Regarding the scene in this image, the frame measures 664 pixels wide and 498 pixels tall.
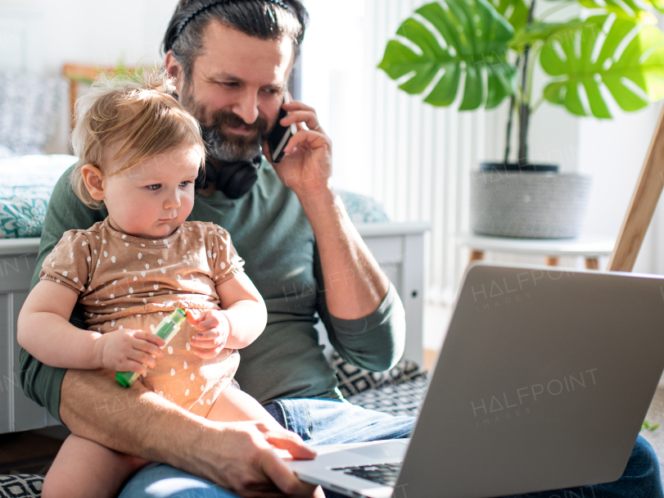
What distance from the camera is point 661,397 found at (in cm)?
236

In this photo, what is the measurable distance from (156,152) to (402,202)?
263 cm

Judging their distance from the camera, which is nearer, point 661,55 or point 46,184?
point 46,184

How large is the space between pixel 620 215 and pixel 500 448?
219 centimetres

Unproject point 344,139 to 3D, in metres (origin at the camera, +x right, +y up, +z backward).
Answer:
(0.06, 0.56, -3.68)

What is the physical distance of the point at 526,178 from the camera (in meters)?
2.19

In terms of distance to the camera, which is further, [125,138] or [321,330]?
[321,330]

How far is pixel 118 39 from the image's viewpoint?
3526mm

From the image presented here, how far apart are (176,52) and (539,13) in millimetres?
2020

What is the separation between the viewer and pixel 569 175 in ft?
7.20

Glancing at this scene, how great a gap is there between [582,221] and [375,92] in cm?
151

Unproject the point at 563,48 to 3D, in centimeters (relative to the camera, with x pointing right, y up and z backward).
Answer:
(69, 60, -221)

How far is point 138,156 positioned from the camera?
87cm

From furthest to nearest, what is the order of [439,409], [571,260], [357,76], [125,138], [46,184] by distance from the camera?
[357,76] > [571,260] > [46,184] > [125,138] > [439,409]

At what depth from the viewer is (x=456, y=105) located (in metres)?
3.16

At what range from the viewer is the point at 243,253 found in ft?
3.72

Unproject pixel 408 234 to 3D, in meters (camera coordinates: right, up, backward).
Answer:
(0.18, 0.04, -1.76)

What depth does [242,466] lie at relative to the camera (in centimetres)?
76

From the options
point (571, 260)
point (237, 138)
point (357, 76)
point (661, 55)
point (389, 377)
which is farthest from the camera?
point (357, 76)

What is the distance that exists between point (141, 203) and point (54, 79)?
257 centimetres

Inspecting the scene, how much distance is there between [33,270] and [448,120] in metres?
2.33

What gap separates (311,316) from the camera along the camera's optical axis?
1.20 metres

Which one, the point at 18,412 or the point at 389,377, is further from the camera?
the point at 389,377
